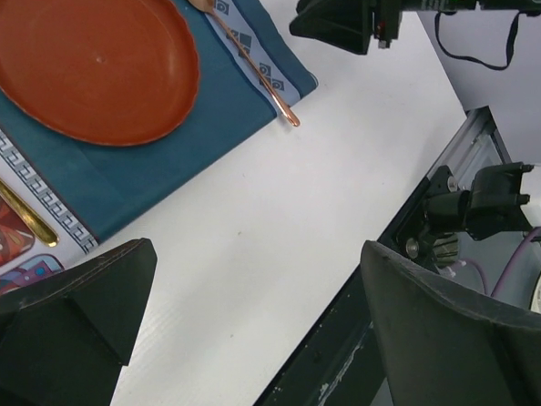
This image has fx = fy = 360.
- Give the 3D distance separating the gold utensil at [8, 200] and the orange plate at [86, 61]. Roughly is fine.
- They're about 136 millimetres apart.
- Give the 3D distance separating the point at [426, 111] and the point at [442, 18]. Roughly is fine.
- They're about 194 millimetres apart.
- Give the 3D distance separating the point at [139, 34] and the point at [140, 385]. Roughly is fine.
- They're about 323 millimetres apart.
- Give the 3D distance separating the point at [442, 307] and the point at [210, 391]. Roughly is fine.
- They're about 318 millimetres apart.
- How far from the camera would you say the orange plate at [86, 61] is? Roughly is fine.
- Approximately 310 millimetres.
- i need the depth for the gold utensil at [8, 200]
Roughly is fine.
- 264 millimetres or so.
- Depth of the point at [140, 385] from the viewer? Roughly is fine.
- Maybe 305 millimetres.
